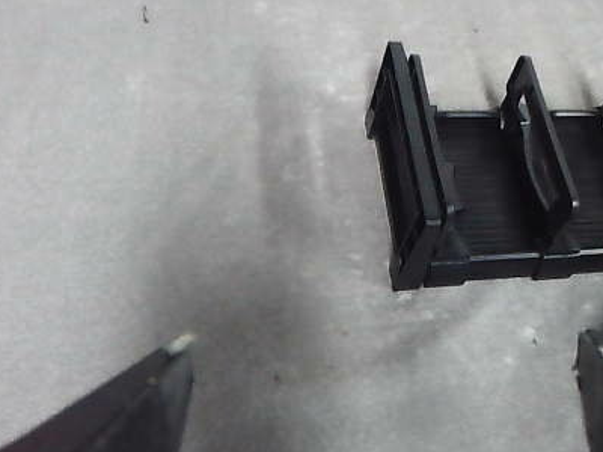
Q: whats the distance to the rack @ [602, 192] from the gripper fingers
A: 0.342 m.
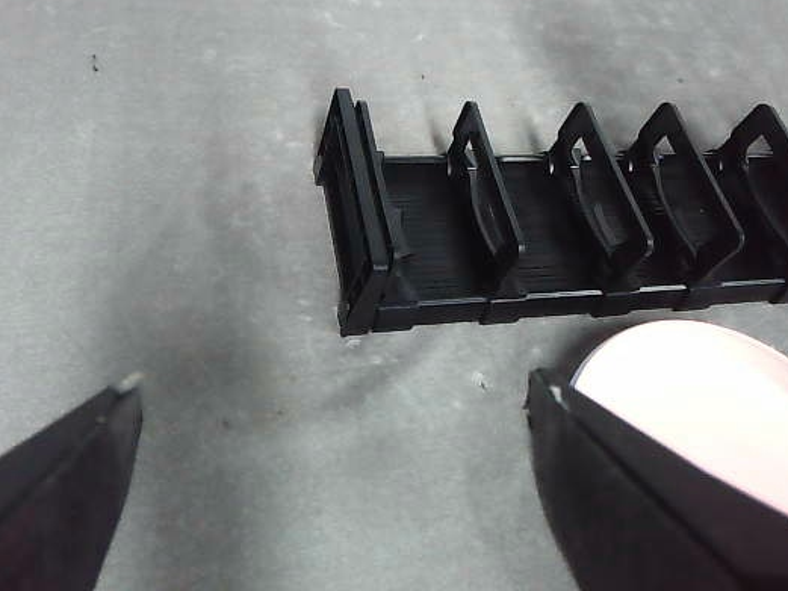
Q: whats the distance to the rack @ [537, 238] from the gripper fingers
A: 0.339 m.
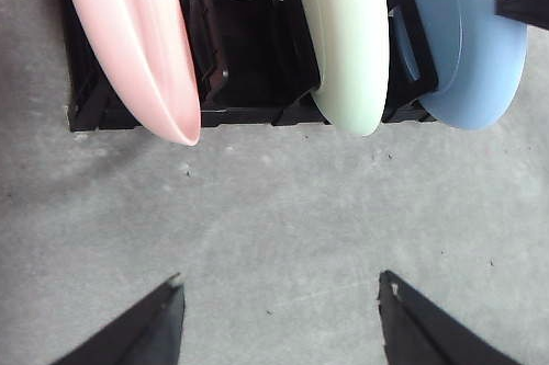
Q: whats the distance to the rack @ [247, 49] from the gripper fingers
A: 0.324 m.
